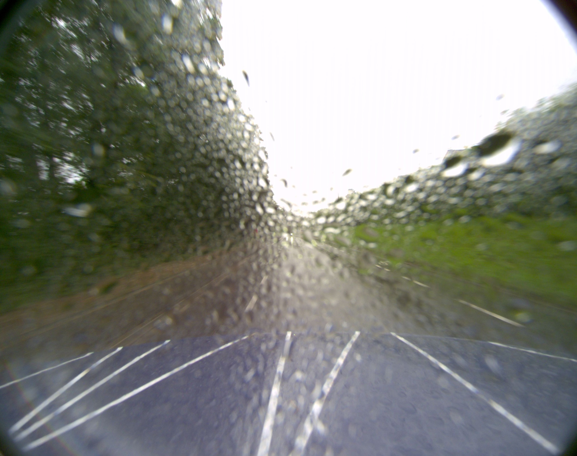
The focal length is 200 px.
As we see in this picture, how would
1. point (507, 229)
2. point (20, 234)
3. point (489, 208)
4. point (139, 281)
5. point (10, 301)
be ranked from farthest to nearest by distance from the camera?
point (489, 208) → point (507, 229) → point (139, 281) → point (20, 234) → point (10, 301)

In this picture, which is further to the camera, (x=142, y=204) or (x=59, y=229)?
(x=142, y=204)

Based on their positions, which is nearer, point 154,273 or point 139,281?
point 139,281

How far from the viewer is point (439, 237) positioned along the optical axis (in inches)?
339

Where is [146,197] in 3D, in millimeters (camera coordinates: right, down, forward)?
(-5731, -1291, 8092)

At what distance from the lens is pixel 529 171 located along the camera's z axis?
21.5 feet

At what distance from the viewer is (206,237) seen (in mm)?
11673

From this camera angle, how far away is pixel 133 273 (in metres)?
6.63

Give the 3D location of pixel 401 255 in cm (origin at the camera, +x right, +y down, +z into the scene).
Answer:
(498, 112, 905)

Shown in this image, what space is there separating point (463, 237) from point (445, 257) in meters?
1.33

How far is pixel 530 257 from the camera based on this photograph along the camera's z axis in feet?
16.8

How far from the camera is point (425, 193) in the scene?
1173 cm

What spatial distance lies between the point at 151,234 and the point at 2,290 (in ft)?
12.8

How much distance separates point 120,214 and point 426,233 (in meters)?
12.1

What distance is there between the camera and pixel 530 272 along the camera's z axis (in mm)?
4708

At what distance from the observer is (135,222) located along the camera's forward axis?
639 cm

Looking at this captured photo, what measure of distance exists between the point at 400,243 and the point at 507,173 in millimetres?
4745

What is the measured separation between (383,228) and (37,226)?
55.7ft

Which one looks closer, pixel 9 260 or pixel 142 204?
pixel 9 260

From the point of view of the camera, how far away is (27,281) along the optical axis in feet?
14.1

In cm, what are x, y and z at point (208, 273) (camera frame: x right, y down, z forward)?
(-308, 162, 765)

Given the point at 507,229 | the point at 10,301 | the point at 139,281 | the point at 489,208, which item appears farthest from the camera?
the point at 489,208

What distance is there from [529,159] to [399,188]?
7.66m
